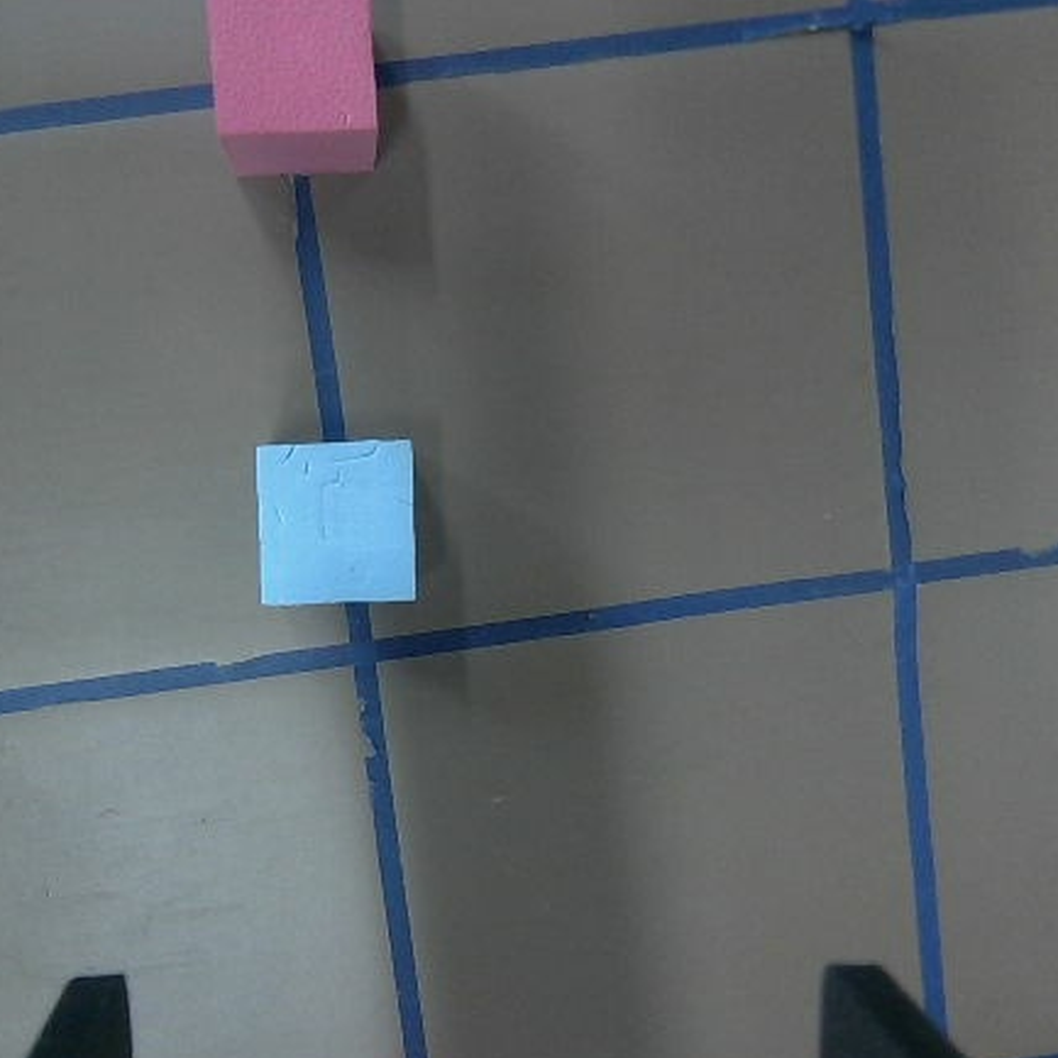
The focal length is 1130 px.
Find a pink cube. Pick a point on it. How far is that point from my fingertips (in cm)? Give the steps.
Where the fingertips would meet: pixel (468, 993), depth ≈ 16.0 cm
Pink cube: pixel (289, 57), depth ≈ 41.1 cm
Forward = object depth − fingertip depth = 41.1 − 16.0 = 25.1 cm
Right of the fingertips ≈ -4.6 cm
Down from the fingertips ≈ -24.9 cm
Straight-line distance = √(forward² + right² + down²) = √(25.1² + (-4.6)² + (-24.9)²) = 35.7 cm
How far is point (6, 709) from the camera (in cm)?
48.8
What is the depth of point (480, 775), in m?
0.499
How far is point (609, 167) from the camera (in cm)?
47.5
